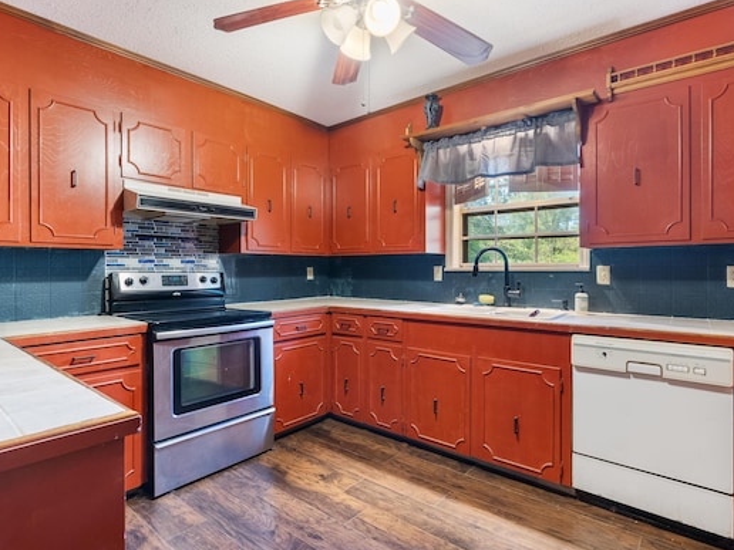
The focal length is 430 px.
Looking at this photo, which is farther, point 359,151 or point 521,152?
point 359,151

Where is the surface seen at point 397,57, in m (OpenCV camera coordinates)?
(0.18, -1.30, 2.58)

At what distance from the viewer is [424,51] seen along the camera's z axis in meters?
2.52

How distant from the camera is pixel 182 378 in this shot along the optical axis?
2.31 metres

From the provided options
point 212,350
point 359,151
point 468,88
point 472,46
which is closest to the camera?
point 472,46

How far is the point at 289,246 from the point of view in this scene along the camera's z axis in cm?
341

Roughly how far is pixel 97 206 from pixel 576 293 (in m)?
2.79

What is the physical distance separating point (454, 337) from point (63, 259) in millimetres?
2298

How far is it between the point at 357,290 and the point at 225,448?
178 centimetres

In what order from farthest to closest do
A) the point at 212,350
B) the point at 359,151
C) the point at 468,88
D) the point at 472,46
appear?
the point at 359,151 > the point at 468,88 > the point at 212,350 > the point at 472,46

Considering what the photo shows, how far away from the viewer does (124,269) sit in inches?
106

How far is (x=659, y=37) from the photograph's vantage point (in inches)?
88.1

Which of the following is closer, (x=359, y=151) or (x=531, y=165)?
(x=531, y=165)

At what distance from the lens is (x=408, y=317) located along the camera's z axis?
2757mm

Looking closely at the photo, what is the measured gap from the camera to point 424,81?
9.61 ft

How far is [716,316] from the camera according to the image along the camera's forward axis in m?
2.23

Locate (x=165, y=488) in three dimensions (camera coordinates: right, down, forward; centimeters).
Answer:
(-103, 110, 222)

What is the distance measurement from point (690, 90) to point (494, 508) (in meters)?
2.22

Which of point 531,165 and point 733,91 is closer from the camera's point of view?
point 733,91

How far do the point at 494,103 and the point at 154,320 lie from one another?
246 centimetres

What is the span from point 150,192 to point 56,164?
1.48 feet

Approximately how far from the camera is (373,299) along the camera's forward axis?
371cm

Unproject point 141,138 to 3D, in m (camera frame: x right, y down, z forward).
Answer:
(-1.33, -0.80, 2.53)
